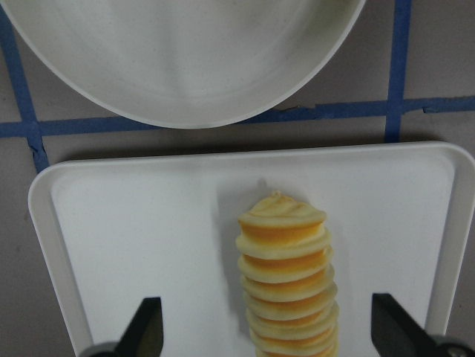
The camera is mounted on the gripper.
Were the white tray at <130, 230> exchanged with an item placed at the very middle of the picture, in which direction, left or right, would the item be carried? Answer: Left.
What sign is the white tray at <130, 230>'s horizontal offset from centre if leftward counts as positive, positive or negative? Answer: Positive.
